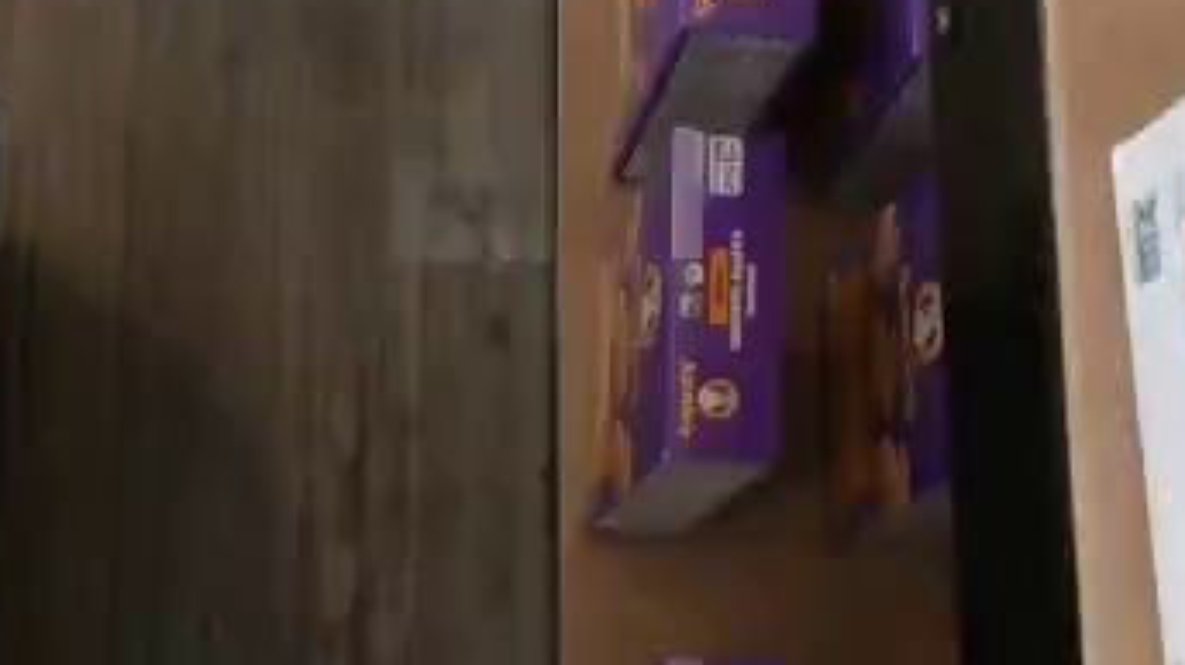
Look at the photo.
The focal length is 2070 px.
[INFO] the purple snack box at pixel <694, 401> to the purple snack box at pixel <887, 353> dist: 5.9 inches
